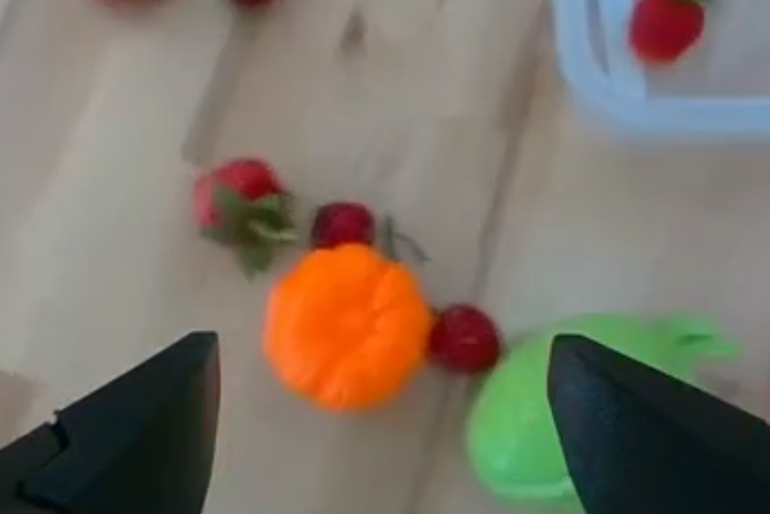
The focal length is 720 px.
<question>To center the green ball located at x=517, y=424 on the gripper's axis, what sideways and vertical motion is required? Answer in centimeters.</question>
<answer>right 4.7; down 6.7</answer>
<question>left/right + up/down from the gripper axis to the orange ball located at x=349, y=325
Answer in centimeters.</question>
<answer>left 0.2; down 4.3</answer>
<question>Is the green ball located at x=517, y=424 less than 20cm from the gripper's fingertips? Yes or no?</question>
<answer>Yes.</answer>
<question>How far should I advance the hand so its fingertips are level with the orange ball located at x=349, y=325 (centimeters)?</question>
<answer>9.8</answer>
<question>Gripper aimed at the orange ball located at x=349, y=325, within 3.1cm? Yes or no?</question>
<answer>No.</answer>
